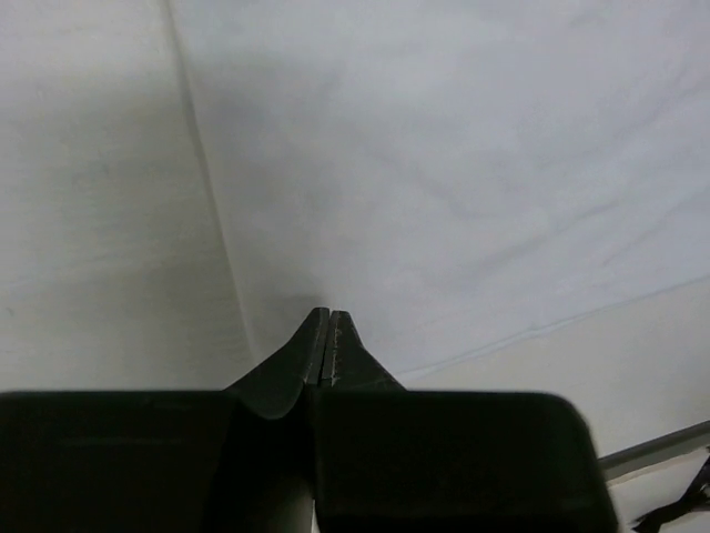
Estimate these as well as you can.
which nearer pixel column 499, row 358 or pixel column 111, row 89	Pixel column 111, row 89
closer: pixel column 114, row 120 or pixel column 195, row 227	Pixel column 114, row 120
pixel column 158, row 151 distance from pixel column 114, row 120	1.3 cm
farther of pixel column 172, row 309 and pixel column 158, row 151	Pixel column 172, row 309
measured depth of pixel column 62, row 101	11.4 cm
dist pixel column 499, row 358 to pixel column 62, row 101	20.9 cm
